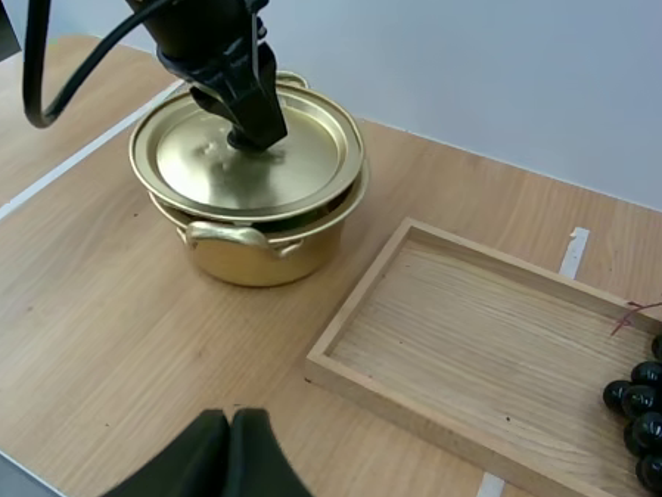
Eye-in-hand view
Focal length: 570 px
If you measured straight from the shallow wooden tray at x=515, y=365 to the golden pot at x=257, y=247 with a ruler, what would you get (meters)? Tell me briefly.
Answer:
Roughly 0.190 m.
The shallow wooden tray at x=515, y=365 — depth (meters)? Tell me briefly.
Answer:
It's about 0.388 m away.
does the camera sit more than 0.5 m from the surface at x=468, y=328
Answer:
no
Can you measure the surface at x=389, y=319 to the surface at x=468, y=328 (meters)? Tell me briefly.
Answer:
Close to 0.055 m.
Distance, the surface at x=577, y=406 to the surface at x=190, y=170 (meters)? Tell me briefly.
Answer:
Estimated: 0.300 m.
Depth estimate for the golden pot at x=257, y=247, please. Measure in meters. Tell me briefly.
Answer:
It's 0.358 m away.
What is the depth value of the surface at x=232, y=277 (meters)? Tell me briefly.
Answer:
I'd say 0.424 m.
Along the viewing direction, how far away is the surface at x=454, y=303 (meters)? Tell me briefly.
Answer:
About 0.424 m.
